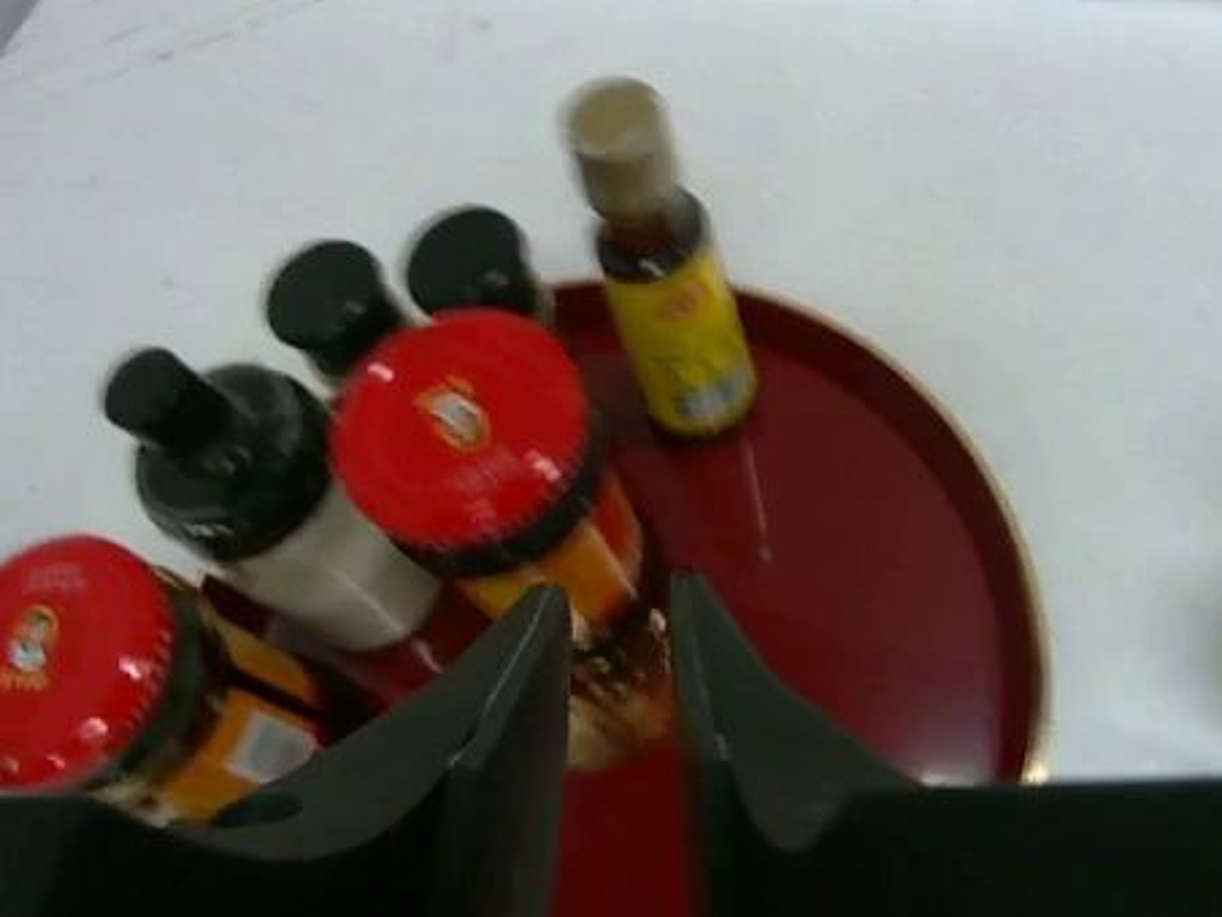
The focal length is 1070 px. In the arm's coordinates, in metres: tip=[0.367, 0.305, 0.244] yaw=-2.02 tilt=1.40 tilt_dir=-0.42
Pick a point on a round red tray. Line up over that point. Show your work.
Round red tray: at (844, 523)
Spot straight below the gripper: (780, 865)
Error right in the picture ≈ 0.032 m
Error up in the picture ≈ 0.114 m
Picture right, in the arm's axes = (cos(yaw), sin(yaw)) = (cos(-2.02), sin(-2.02)) = (-0.434, -0.901)
Picture up, in the arm's axes = (-sin(yaw), cos(yaw)) = (0.901, -0.434)
Move = error right * picture right + error up * picture up = 0.032 * (-0.434, -0.901) + 0.114 * (0.901, -0.434) = (0.089, -0.078) m
New position = tip + move = (0.367, 0.305) + (0.089, -0.078) = (0.456, 0.227) m
Distance to move = sqrt(0.089^2 + (-0.078)^2) = 0.118 m
Lined up before moving (within 0.02 m)? 0.118 >= 0.02, so no
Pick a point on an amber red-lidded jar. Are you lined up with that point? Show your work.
Amber red-lidded jar: at (82, 674)
Spot straight below the gripper: (780, 865)
Error right in the picture ≈ -0.152 m
Error up in the picture ≈ 0.028 m
Picture right, in the arm's axes = (cos(yaw), sin(yaw)) = (cos(-2.02), sin(-2.02)) = (-0.434, -0.901)
Picture up, in the arm's axes = (-sin(yaw), cos(yaw)) = (0.901, -0.434)
Move = error right * picture right + error up * picture up = -0.152 * (-0.434, -0.901) + 0.028 * (0.901, -0.434) = (0.091, 0.125) m
New position = tip + move = (0.367, 0.305) + (0.091, 0.125) = (0.458, 0.430) m
Distance to move = sqrt(0.091^2 + 0.125^2) = 0.155 m
Lined up (within 0.02 m)? 0.155 >= 0.02, so no
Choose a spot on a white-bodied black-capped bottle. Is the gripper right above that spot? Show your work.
White-bodied black-capped bottle: at (231, 463)
Spot straight below the gripper: (780, 865)
Error right in the picture ≈ -0.137 m
Error up in the picture ≈ 0.095 m
Picture right, in the arm's axes = (cos(yaw), sin(yaw)) = (cos(-2.02), sin(-2.02)) = (-0.434, -0.901)
Picture up, in the arm's axes = (-sin(yaw), cos(yaw)) = (0.901, -0.434)
Move = error right * picture right + error up * picture up = -0.137 * (-0.434, -0.901) + 0.095 * (0.901, -0.434) = (0.145, 0.082) m
New position = tip + move = (0.367, 0.305) + (0.145, 0.082) = (0.512, 0.387) m
Distance to move = sqrt(0.145^2 + 0.082^2) = 0.167 m
Lined up (within 0.02 m)? 0.167 >= 0.02, so no
